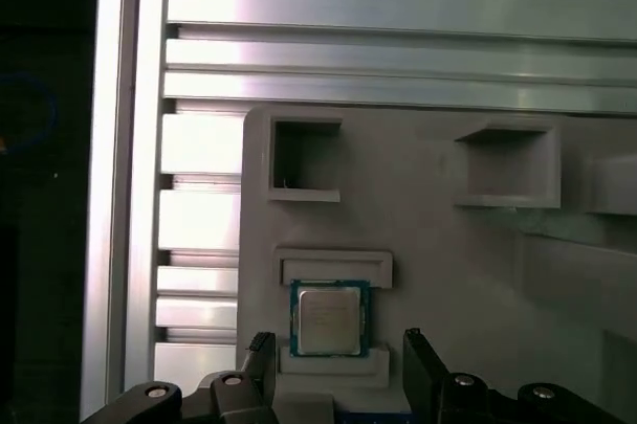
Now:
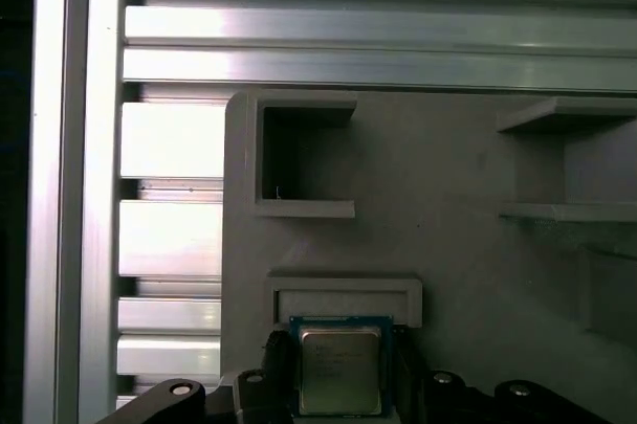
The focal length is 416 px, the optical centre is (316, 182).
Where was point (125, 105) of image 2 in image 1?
[165, 116]
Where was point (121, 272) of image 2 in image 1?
[160, 247]
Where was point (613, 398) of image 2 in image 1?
[541, 347]
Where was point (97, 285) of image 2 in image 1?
[141, 257]
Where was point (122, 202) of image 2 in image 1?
[161, 192]
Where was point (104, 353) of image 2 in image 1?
[146, 310]
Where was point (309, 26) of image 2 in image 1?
[309, 56]
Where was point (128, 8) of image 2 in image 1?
[168, 41]
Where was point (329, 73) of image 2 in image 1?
[324, 93]
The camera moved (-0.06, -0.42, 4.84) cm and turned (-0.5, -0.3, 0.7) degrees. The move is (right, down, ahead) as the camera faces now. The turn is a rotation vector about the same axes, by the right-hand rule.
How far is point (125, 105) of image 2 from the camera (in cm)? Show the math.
In image 1: (165, 116)
Lens distortion: small
Without the rotation = (165, 116) rotated by (0.5, 0.3, -0.7) degrees = (166, 114)
Parallax in x = 166 − 125 = 41 px
Pixels from centre = 166 − 316 = -150 px
Depth = (focal length × move right − pixels from centre × move ahead) ÷ parallax = (416 × (-0.06) − (-150) × 4.84) ÷ 41 = (-24.96 − (-726)) ÷ 41 = 701.04 ÷ 41 = 17.1 cm
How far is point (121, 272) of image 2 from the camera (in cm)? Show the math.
In image 1: (160, 247)
Lens distortion: small
Without the rotation = (160, 247) rotated by (0.5, 0.3, -0.7) degrees = (163, 245)
Parallax in x = 163 − 121 = 42 px
Pixels from centre = 163 − 316 = -153 px
Depth = (focal length × move right − pixels from centre × move ahead) ÷ parallax = (416 × (-0.06) − (-153) × 4.84) ÷ 42 = (-24.96 − (-740.52)) ÷ 42 = 715.56 ÷ 42 = 17.0 cm
